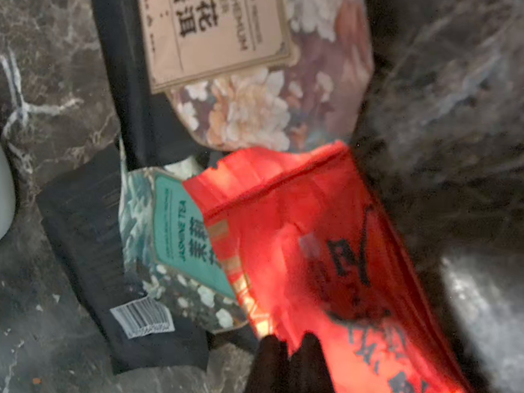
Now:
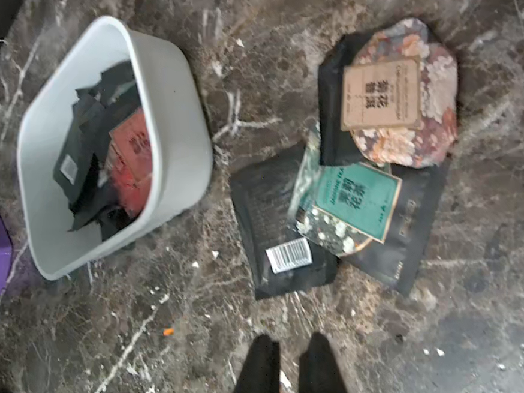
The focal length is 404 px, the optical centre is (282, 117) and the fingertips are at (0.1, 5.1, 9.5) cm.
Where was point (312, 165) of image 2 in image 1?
[137, 192]
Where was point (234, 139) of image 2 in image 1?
[28, 134]
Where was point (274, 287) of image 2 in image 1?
[134, 354]
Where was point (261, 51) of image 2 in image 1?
out of view
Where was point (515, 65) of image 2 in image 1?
out of view
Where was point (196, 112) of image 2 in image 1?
out of view
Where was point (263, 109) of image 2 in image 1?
[52, 83]
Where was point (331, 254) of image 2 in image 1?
[202, 329]
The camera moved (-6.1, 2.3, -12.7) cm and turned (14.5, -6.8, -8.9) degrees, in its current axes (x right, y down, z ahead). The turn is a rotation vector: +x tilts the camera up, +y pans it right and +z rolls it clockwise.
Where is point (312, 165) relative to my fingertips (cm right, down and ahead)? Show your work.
Same point in image 1: (137, 192)
Lens distortion: small
With the camera's turn undone = (137, 192) rotated by (-14.5, 6.8, 8.9) degrees = (162, 278)
Shift in x = 162 - 312 = -150 px
Pixels from centre = 162 - 282 = -120 px
Depth = (focal length * move right - pixels from centre * move ahead) / shift = (404 * (-6.1) - (-120) * (-12.7)) / (-150) = (-2464.4 - 1524) / (-150) = -3988.4 / (-150) = 26.6 cm
Right of the camera ~ 2.0 cm
Down from the camera ~ 2.9 cm
From the fingertips = (right, down, depth) - fingertips = (2.0, 2.9, 26.6) - (0.1, 5.1, 9.5) = (1.9, -2.2, 17.1) cm
If I closed now, would that point be between the fingertips? no
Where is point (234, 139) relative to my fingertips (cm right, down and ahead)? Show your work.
Same point in image 1: (28, 134)
Lens distortion: small
With the camera's turn undone = (28, 134) rotated by (-14.5, 6.8, 8.9) degrees = (77, 199)
Shift in x = 77 - 234 = -157 px
Pixels from centre = 77 - 282 = -205 px
Depth = (focal length * move right - pixels from centre * move ahead) / shift = (404 * (-6.1) - (-205) * (-12.7)) / (-157) = (-2464.4 - 2603.5) / (-157) = -5067.9 / (-157) = 32.3 cm
Right of the camera ~ -3.9 cm
Down from the camera ~ 1.6 cm
From the fingertips = (right, down, depth) - fingertips = (-3.9, 1.6, 32.3) - (0.1, 5.1, 9.5) = (-4.0, -3.5, 22.8) cm
If I closed now, would that point be between the fingertips? no
